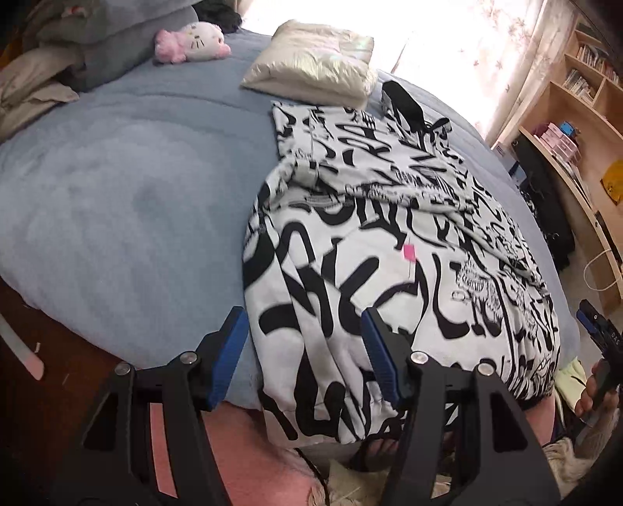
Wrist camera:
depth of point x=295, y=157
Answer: 30.9 cm
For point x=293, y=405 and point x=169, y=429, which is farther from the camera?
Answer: point x=293, y=405
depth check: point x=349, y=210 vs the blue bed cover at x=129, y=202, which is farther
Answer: point x=349, y=210
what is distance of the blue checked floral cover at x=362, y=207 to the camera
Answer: no blue checked floral cover visible
